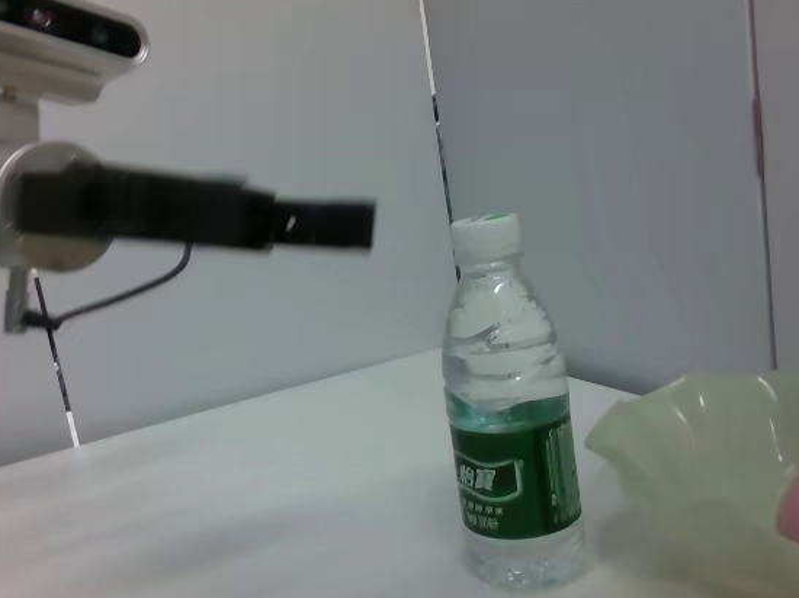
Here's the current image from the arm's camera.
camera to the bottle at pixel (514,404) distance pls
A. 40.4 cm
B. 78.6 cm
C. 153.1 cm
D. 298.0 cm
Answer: A. 40.4 cm
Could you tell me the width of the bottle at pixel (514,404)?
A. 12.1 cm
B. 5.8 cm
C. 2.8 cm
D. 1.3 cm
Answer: B. 5.8 cm
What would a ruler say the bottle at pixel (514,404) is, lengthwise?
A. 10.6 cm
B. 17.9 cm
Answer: B. 17.9 cm
